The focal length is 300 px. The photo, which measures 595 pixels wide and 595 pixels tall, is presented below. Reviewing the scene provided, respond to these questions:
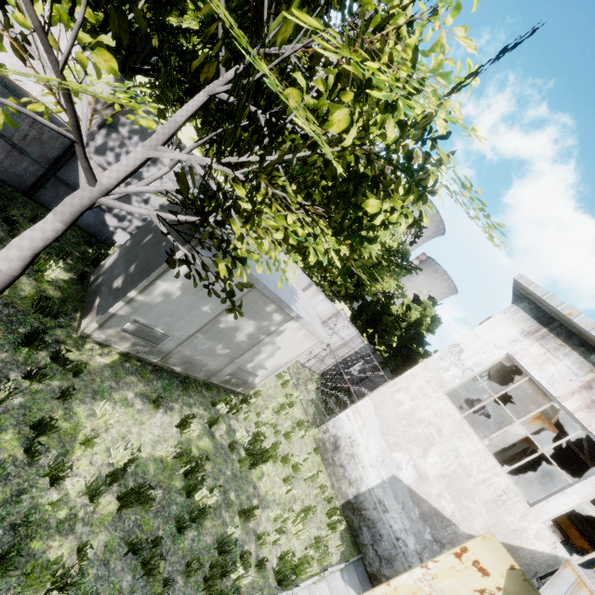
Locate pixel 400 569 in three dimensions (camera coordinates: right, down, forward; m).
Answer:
(3.18, 8.41, 9.20)

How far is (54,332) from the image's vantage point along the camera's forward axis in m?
5.73

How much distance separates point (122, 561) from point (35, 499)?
155 centimetres

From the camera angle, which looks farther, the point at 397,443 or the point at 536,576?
the point at 397,443

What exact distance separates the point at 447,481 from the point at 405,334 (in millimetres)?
11813

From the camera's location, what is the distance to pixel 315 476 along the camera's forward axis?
10.2 metres

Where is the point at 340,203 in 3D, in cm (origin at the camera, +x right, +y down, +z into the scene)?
(44, -95, 301)

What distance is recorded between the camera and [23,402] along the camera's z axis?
4.59 m

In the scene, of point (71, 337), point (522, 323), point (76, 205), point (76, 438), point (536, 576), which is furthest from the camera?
point (522, 323)

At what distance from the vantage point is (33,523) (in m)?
3.85

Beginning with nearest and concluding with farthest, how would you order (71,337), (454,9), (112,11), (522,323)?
(112,11) → (454,9) → (71,337) → (522,323)

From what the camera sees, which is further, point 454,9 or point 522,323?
point 522,323

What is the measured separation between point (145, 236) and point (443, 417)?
1093cm

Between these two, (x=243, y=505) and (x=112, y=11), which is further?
(x=243, y=505)

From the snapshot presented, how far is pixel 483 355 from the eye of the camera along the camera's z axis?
1076 cm

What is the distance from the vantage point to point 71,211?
3.92m

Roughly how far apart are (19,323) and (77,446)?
244 centimetres

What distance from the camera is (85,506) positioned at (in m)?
4.44

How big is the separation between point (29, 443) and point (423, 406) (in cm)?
1099

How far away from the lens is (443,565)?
7281 millimetres

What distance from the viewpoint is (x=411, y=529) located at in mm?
9516

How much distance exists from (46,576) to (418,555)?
9913 millimetres

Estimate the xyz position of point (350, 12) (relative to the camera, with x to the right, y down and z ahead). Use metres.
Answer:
(0.38, -2.05, 2.14)
